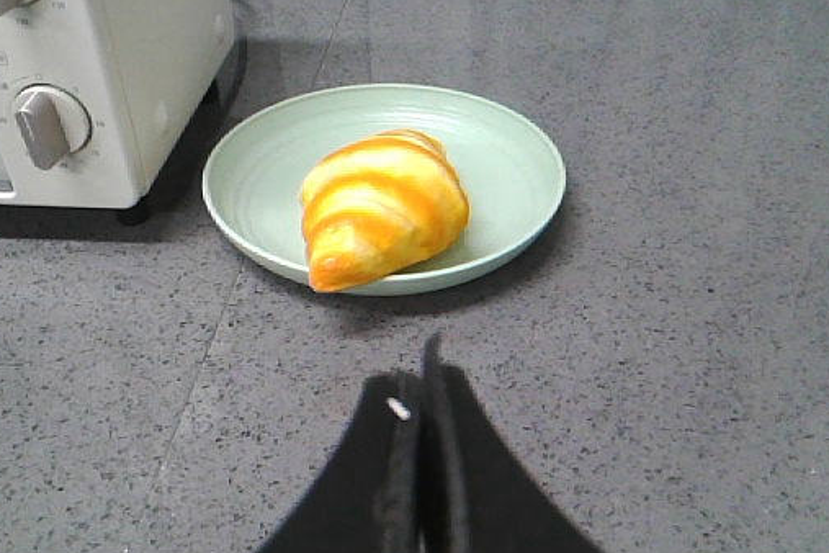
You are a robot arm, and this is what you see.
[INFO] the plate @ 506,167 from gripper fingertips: 36 centimetres
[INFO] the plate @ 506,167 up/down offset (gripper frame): 7 centimetres down
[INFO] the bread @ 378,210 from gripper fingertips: 24 centimetres
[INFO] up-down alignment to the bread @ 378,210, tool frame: 5 centimetres down
